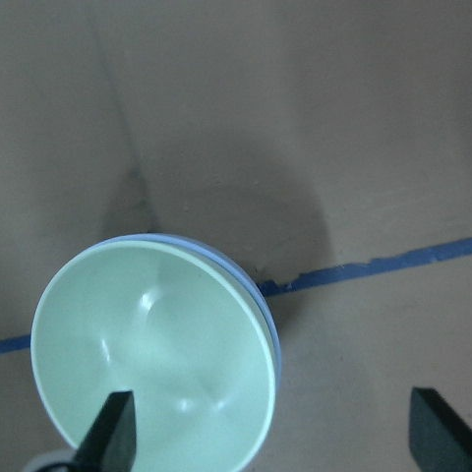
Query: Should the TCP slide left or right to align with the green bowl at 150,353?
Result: left
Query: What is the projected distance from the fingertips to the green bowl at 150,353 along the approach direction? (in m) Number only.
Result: 0.129
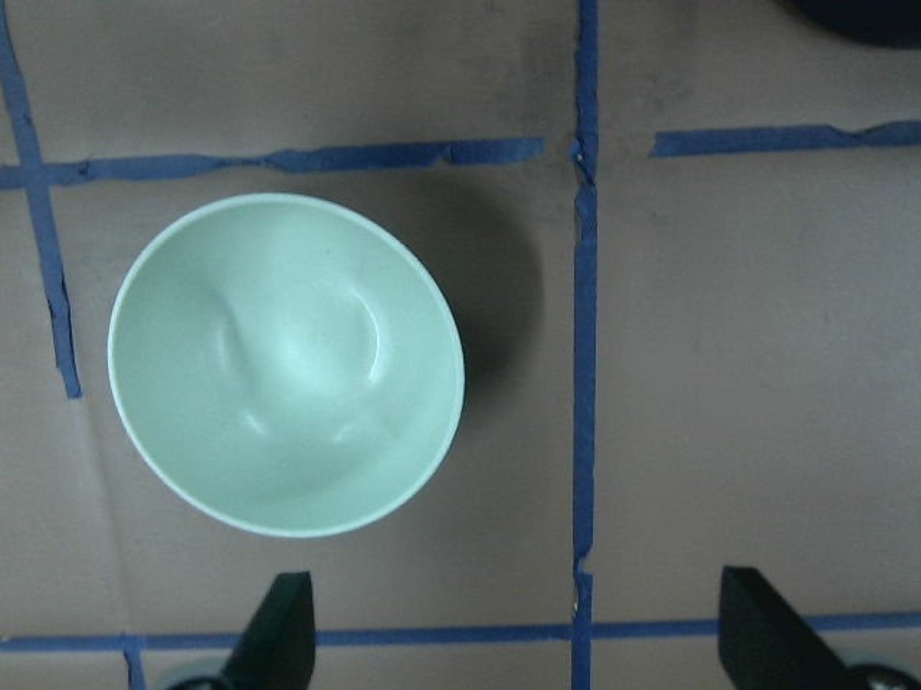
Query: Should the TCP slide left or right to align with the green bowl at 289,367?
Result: left
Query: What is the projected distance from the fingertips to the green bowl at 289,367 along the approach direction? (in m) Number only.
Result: 0.145
